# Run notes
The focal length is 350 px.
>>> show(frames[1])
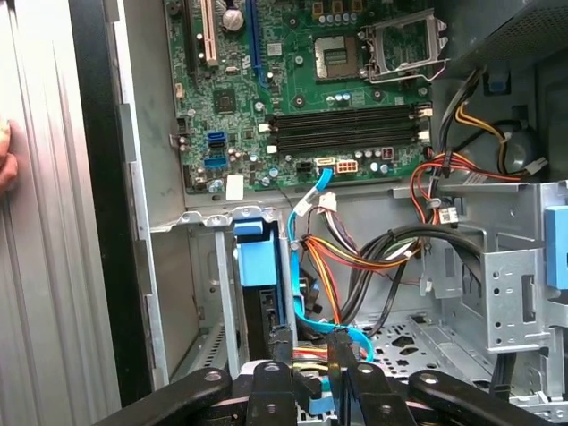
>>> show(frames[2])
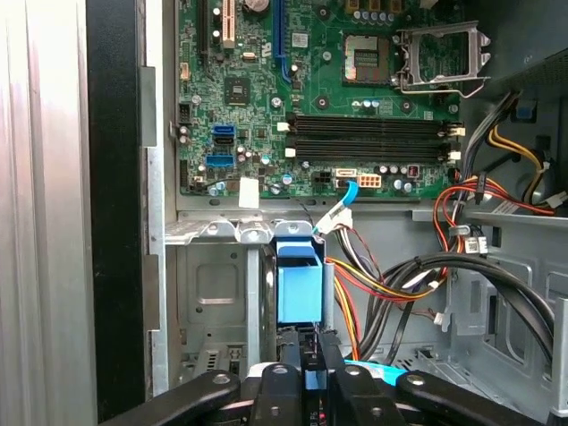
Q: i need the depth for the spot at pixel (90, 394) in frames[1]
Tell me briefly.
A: 388 mm or so.
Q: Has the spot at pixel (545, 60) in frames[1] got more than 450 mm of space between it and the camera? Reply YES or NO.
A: NO
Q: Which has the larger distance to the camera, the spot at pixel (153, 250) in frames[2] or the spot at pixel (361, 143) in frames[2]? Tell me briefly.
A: The spot at pixel (361, 143) in frames[2] is deeper.
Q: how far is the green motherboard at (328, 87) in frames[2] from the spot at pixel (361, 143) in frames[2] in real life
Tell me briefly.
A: That's roughly 56 mm.
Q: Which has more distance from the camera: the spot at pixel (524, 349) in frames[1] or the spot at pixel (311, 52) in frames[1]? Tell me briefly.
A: I think the spot at pixel (311, 52) in frames[1].
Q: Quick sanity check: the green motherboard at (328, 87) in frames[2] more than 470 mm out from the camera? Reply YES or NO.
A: NO
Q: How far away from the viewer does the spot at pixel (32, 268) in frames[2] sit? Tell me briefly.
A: Around 305 mm.
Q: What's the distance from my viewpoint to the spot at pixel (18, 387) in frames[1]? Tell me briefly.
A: Close to 388 mm.
